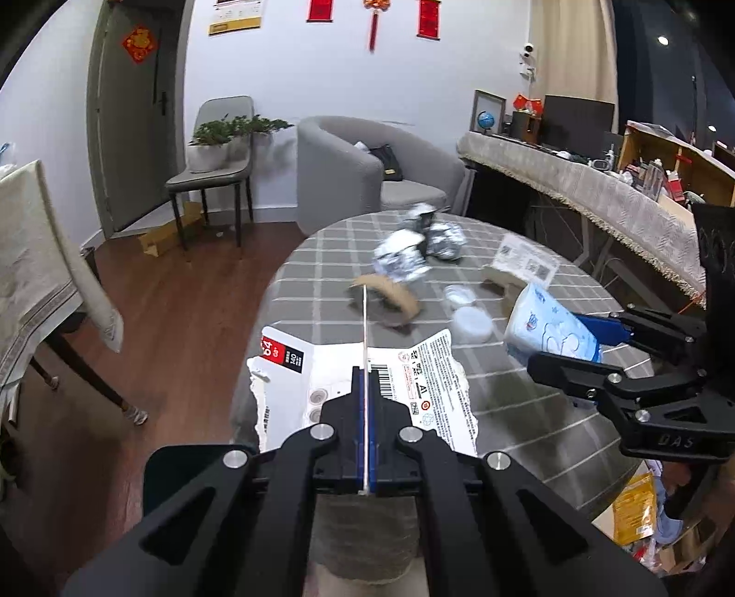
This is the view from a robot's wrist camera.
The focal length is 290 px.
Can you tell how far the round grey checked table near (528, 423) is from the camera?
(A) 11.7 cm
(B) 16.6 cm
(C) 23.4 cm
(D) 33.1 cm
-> (B)
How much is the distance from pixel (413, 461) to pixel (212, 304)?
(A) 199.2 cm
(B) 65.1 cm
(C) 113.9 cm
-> (C)
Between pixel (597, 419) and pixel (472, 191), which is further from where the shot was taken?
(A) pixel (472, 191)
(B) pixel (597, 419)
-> (A)
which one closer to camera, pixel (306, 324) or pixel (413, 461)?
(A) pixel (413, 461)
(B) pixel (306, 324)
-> (A)
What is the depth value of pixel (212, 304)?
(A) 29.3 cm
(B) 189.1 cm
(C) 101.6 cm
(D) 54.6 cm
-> (C)
